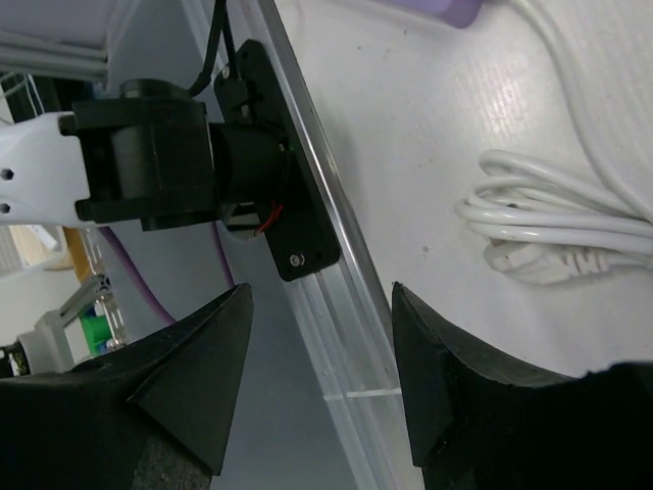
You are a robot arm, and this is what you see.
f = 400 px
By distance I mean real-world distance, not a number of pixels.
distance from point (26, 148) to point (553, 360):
31.0cm
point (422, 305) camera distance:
11.8cm
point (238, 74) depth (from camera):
34.4cm
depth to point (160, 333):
9.7cm
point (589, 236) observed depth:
17.6cm
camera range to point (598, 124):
19.3cm
